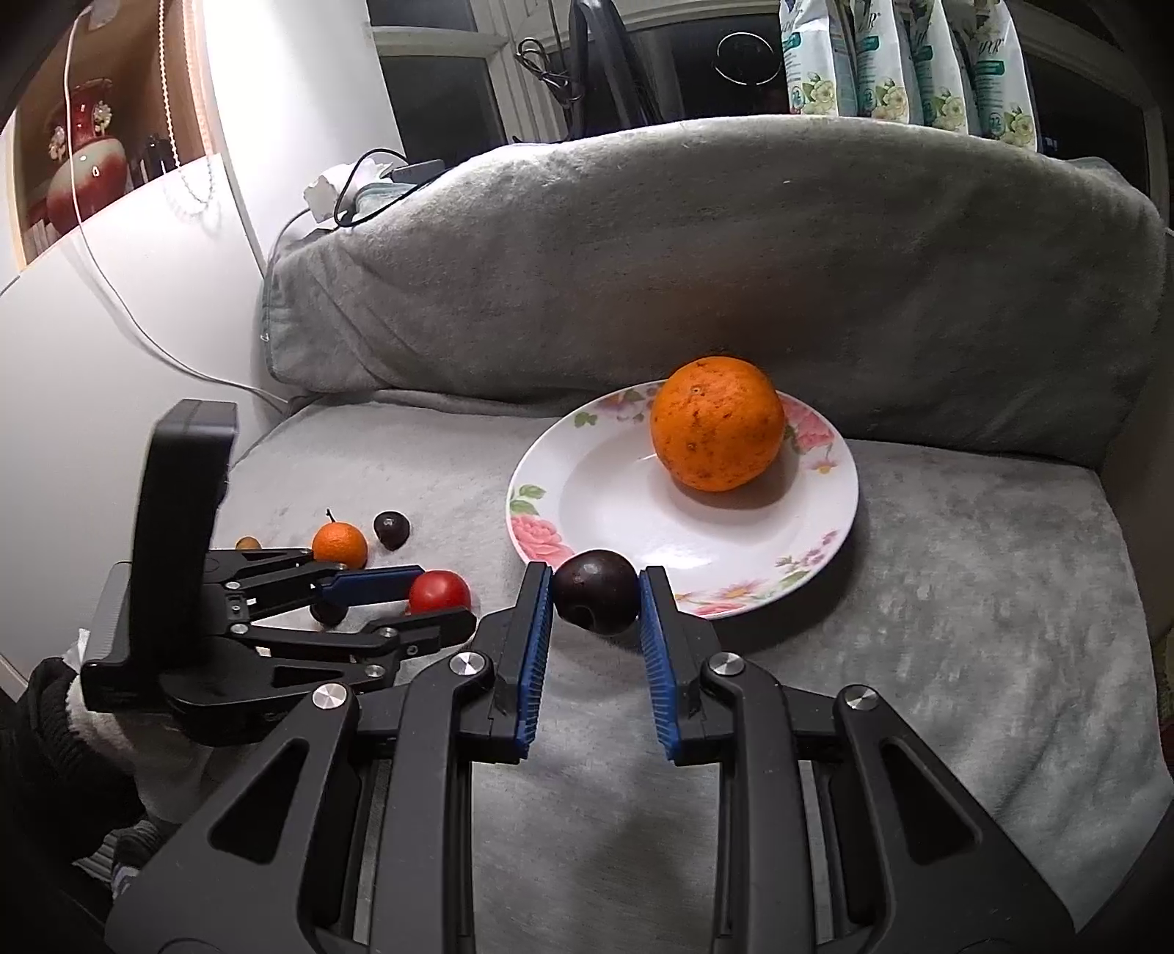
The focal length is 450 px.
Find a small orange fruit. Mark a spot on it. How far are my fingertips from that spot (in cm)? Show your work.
Where the fingertips would meet: pixel (593, 588), depth ≈ 12.9 cm
Small orange fruit: pixel (719, 419), depth ≈ 20.8 cm
Forward = object depth - fingertip depth = 20.8 - 12.9 = 7.9 cm
Right of the fingertips ≈ 6.1 cm
Down from the fingertips ≈ -5.7 cm
Distance = sqrt(forward^2 + right^2 + down^2) = sqrt(7.9^2 + 6.1^2 + (-5.7)^2) = 11.5 cm
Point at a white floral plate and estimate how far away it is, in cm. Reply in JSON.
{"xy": [593, 485], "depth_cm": 26.1}
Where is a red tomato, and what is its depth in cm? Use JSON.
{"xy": [438, 588], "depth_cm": 20.3}
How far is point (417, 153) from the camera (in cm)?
70.6
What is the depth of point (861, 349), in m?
0.220
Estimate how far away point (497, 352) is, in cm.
32.9
